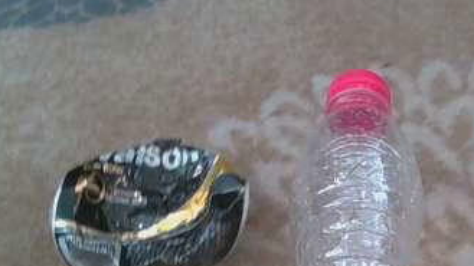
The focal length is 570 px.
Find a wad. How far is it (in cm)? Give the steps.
Pixel: (146, 210)
Edge pixels: (51, 223), (249, 191)
Size in pixels = √((249 − 51)² + (223 − 191)²) = 201 px
Actual size ≈ 9.9 cm
Depth = focal length × actual size / size in pixels = 570 × 9.9 / 201 = 28.1 cm
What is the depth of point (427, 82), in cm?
44.5
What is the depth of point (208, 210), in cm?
29.1
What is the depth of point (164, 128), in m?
0.416
